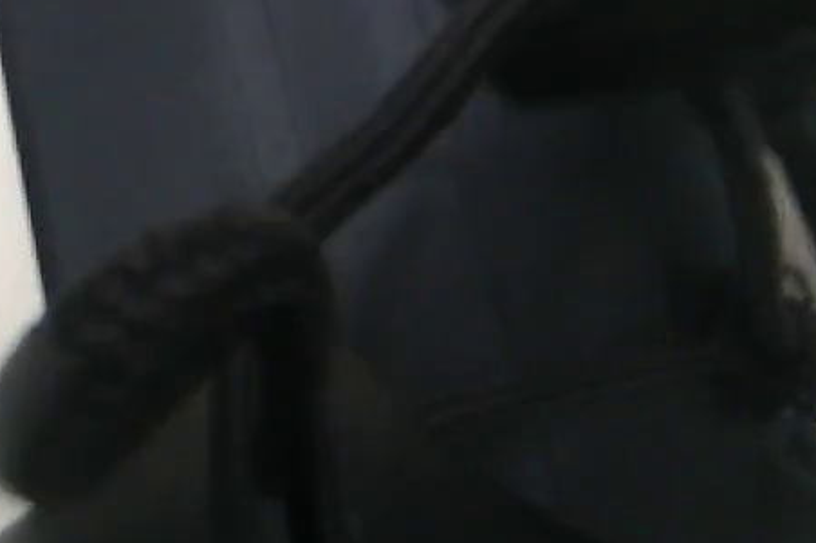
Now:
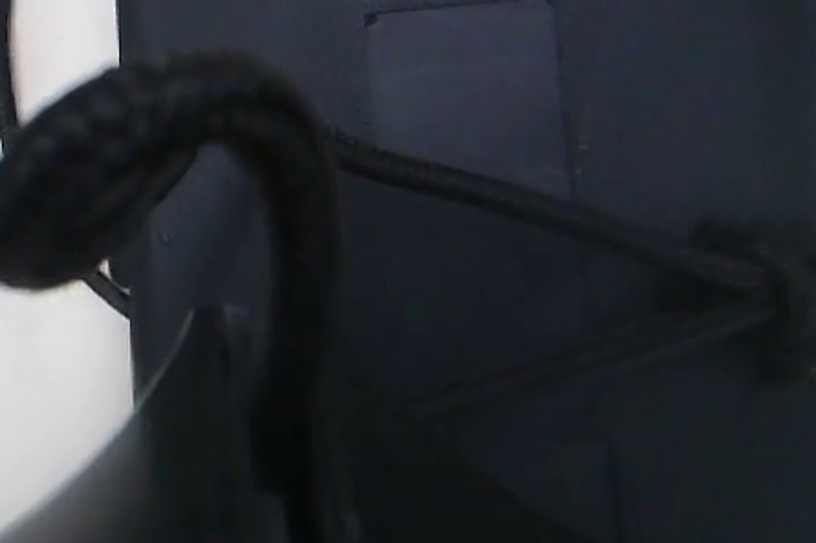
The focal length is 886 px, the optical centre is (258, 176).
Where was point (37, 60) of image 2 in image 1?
out of view
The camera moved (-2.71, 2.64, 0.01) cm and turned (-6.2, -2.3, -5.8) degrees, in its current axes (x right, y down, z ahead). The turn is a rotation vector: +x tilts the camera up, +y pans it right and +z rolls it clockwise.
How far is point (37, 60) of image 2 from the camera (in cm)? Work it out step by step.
Same point in image 1: out of view, so can't triangulate
Depth by eye ≈ 28.6 cm
